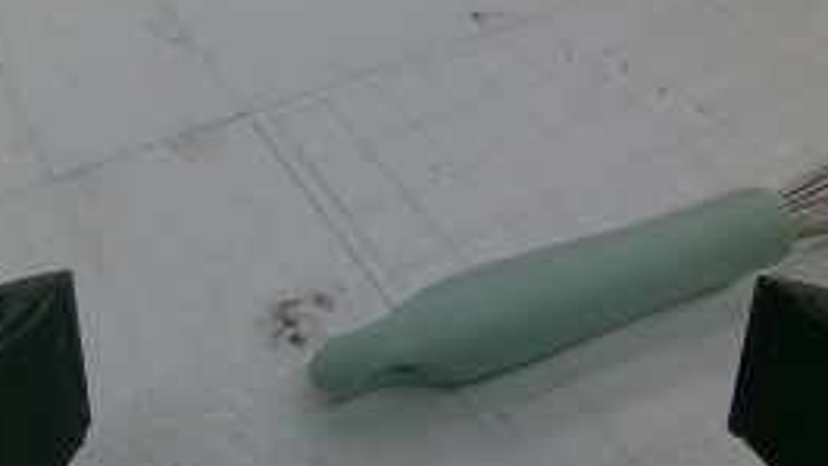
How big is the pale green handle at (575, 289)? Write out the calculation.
Real size ≈ 12.7 cm
Edges: (315, 376), (792, 217)
Apparent size = √((792 − 315)² + (376 − 217)²) = 503 px
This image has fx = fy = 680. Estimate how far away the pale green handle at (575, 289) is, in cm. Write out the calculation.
Depth = focal length × real size ÷ apparent size = 680 × 12.7 ÷ 503 = 17.2 cm
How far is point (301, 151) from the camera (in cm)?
21.4
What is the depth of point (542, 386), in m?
0.17
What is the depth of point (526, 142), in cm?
22.3
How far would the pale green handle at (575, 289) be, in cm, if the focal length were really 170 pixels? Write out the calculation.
Depth = focal length × real size ÷ apparent size = 170 × 12.7 ÷ 503 = 4.3 cm
